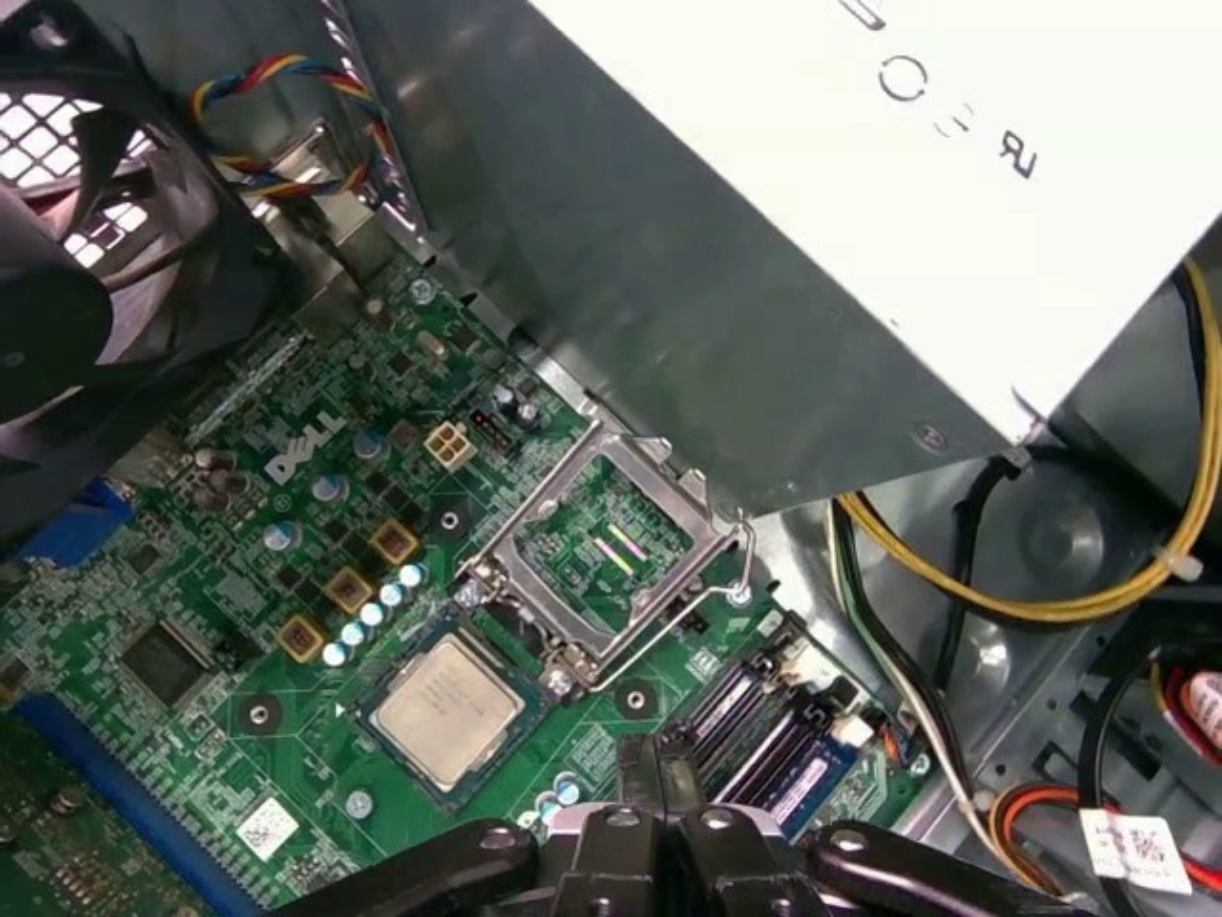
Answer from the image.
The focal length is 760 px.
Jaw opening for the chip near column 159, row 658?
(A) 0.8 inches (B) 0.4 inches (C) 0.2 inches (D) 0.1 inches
A
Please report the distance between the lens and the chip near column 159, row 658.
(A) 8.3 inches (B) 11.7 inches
A
